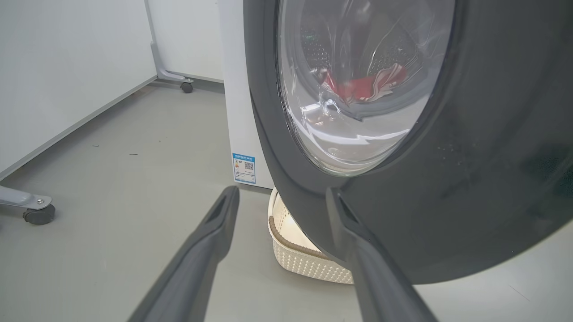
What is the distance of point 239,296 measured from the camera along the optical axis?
430 mm

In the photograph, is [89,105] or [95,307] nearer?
[95,307]

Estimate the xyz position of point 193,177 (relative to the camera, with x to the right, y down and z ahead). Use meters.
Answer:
(-0.278, 0.065, 0.656)

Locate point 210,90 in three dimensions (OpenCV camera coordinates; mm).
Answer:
(-364, -315, 1041)

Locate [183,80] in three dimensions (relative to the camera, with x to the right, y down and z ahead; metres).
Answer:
(-0.473, -0.352, 1.000)

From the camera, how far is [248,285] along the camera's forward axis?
44.8 cm

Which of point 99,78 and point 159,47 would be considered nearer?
point 99,78

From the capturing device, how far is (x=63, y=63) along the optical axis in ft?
1.950

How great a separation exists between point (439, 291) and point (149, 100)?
1179 millimetres

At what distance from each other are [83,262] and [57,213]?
177mm

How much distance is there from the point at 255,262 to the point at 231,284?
0.066m

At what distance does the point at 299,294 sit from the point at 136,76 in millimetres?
981

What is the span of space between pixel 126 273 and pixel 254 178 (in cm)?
34.6

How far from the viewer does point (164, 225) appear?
1.742 feet

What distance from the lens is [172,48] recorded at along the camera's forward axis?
3.031 feet

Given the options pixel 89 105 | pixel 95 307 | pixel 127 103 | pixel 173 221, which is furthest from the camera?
pixel 127 103

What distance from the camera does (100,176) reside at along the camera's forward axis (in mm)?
621

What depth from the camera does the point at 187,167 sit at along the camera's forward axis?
687mm

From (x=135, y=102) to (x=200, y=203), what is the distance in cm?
64.4

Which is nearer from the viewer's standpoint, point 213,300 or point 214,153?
point 213,300

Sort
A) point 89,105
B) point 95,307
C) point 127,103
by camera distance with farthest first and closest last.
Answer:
point 127,103, point 89,105, point 95,307

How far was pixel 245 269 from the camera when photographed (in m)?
0.471

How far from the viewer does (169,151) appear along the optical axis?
0.728 m
